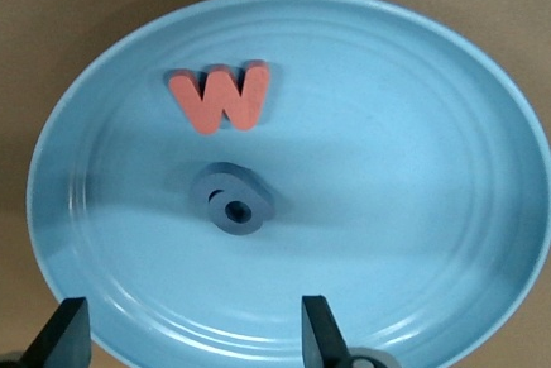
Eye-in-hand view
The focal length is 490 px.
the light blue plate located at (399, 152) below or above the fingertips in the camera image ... Above.
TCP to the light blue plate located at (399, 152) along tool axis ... 3.1 cm.
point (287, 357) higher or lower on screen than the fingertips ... Lower.
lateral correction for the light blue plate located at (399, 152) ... Right.
